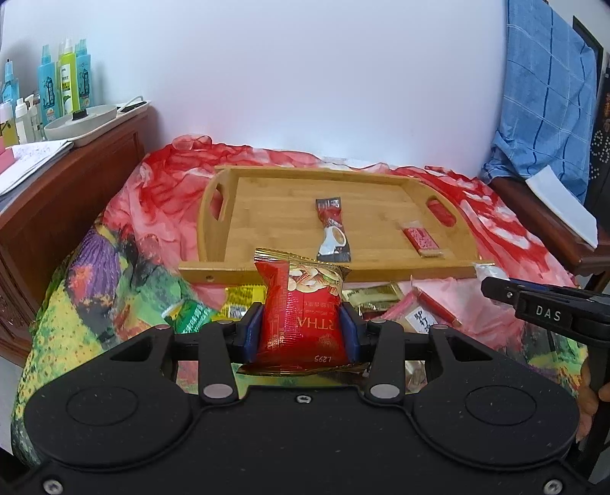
The range from the camera to the wooden tray located at 267,213 is 15.4 inches.
Of the red nut packet located at 301,305 and the dark red coffee sachet located at 331,232, the more distant from the viewpoint is the dark red coffee sachet.
From the viewpoint of this photo, the spot at pixel 116,118 is 17.1 inches away.
The range from the camera to the spot at pixel 331,393 is 2.4 inches.
The vector from the dark red coffee sachet located at 331,232 to the wooden cabinet located at 69,190 has a length of 15.6 inches.
Judging by eye, the spot at pixel 435,55 is 22.3 inches from the camera.
Looking through the camera, the wooden cabinet located at 69,190 is about 12.6 inches away.
The small red-patterned candy packet located at 421,240 appears at a camera distance of 14.4 inches.
